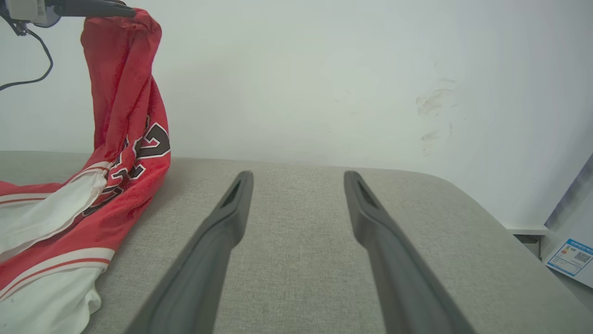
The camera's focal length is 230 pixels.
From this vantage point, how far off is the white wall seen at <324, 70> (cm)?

53.6 centimetres.

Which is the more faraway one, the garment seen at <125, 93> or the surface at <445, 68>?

The surface at <445, 68>.

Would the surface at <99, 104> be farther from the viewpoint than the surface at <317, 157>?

No.

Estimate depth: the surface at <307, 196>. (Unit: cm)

34.1 centimetres.

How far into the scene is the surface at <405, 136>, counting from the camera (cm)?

60.6 centimetres.

